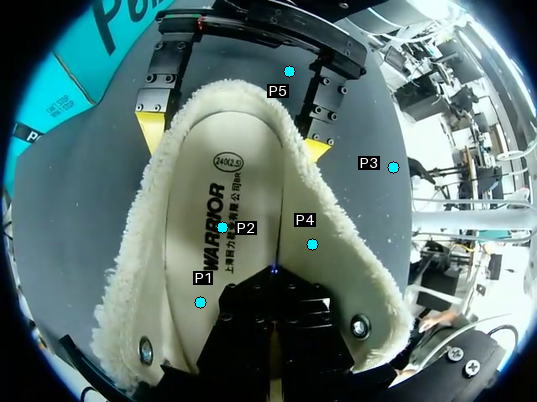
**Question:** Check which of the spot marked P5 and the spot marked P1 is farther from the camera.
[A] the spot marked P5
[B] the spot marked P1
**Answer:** A

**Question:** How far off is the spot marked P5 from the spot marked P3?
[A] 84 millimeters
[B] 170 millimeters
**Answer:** B

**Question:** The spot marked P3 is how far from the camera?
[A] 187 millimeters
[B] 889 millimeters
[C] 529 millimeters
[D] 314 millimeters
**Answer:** A

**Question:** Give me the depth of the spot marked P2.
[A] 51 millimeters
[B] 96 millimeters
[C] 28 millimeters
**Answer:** B

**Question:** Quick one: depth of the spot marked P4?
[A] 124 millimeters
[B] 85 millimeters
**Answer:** B

